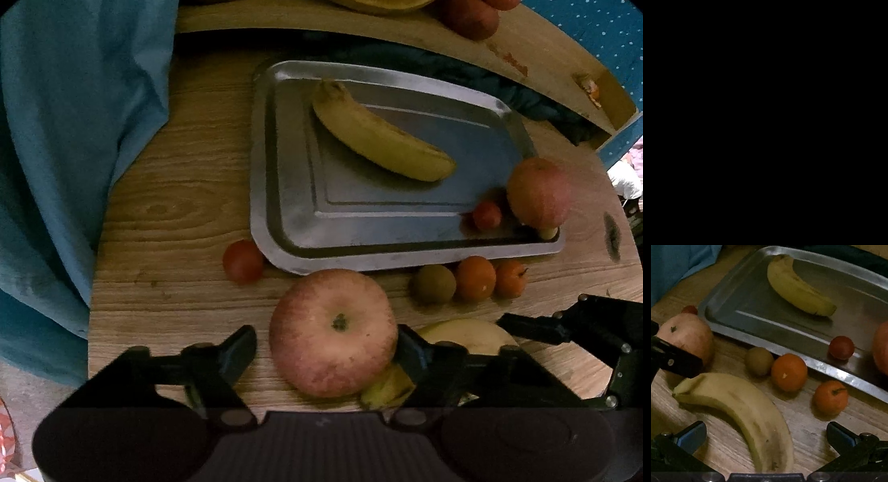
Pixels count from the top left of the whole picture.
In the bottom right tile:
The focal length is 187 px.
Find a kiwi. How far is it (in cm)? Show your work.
Pixel: (759, 360)
Opposite edges: (752, 375), (764, 348)
Span in the image = sqrt((764 - 752)^2 + (375 - 348)^2) = 30 px
Real span ≈ 2.7 cm
Distance from the camera = focal length * real span / span in the image = 187 * 2.7 / 30 = 16.8 cm
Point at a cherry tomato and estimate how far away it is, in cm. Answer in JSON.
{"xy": [841, 347], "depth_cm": 16.8}
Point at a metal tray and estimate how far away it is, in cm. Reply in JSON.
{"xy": [858, 379], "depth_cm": 15.8}
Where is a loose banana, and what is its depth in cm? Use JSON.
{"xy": [744, 409], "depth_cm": 13.8}
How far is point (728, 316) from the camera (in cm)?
22.2
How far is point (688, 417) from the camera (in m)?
0.17
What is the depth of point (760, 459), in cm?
12.6
